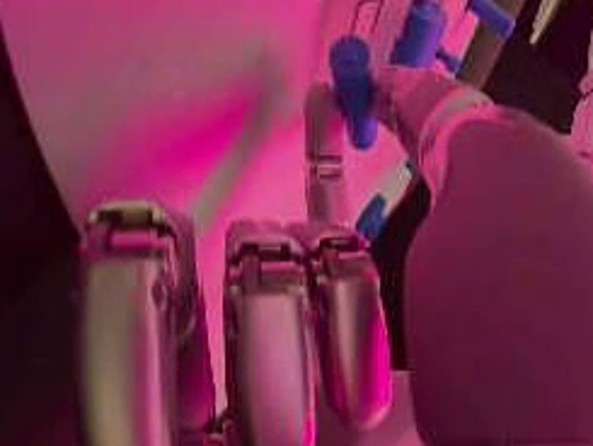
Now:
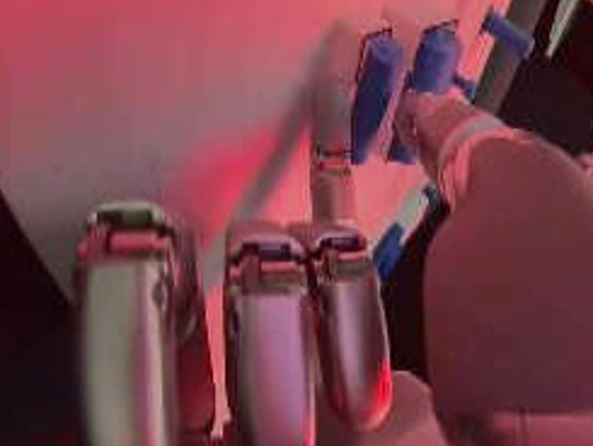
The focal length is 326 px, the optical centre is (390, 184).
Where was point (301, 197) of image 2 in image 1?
[293, 153]
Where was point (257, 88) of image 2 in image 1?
[261, 42]
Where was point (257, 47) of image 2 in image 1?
[264, 3]
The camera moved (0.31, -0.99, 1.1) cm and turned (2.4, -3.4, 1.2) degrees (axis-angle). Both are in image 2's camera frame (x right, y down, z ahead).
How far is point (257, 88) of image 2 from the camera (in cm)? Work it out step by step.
In image 1: (261, 42)
Lens distortion: too large to triangulate
Estimated depth ~ 9.9 cm
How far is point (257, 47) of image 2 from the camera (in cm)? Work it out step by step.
In image 1: (264, 3)
Lens distortion: too large to triangulate
Estimated depth ~ 9.1 cm
